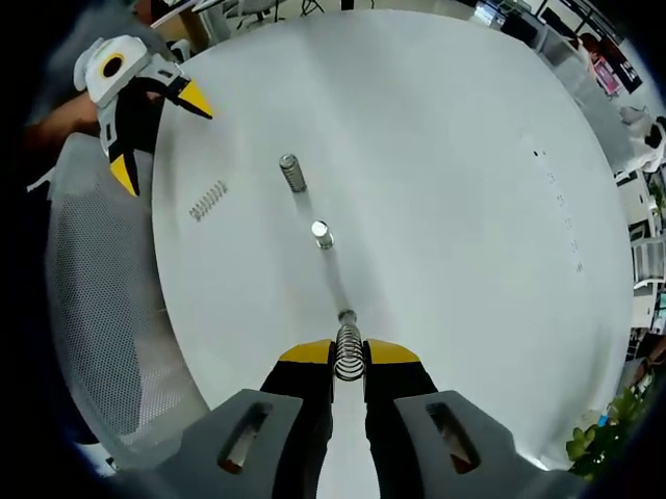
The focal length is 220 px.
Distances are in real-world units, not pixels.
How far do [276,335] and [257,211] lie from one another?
0.124m

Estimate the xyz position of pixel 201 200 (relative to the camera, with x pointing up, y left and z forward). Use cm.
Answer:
(5.2, 16.0, 21.2)

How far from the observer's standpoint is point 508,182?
0.720 ft

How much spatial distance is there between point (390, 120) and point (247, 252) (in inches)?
8.65

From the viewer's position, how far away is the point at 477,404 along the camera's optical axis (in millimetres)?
176

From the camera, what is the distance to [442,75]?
0.818 feet

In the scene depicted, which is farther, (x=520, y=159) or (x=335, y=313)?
(x=520, y=159)

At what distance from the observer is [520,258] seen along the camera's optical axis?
20.4 centimetres

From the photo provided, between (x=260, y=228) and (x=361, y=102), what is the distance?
0.195 metres

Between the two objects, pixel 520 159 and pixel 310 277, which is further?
pixel 520 159

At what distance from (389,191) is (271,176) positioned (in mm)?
124

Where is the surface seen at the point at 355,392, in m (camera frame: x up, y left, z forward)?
(-0.146, -0.014, 0.183)

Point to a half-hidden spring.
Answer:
(351,364)

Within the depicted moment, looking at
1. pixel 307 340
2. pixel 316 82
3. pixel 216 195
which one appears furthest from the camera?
pixel 316 82

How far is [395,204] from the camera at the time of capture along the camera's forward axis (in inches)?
8.34

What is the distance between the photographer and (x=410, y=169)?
218mm

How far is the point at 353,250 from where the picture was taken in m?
0.205

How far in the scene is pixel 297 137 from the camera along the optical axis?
0.224m
